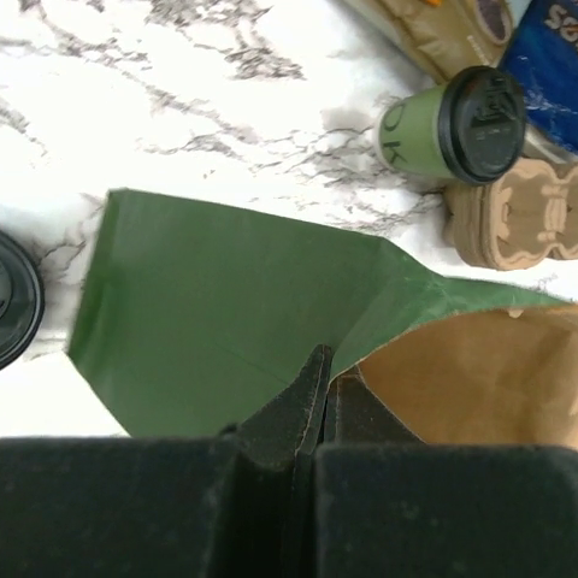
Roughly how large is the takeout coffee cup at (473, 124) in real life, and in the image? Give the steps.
Physical size ≈ 11.8 cm
Endpoints: (389, 108), (524, 134)
Apparent size = √((524 - 389)² + (134 - 108)²) = 137 px
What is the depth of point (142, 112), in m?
0.329
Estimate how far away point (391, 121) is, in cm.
41.1
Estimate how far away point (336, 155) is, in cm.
42.3
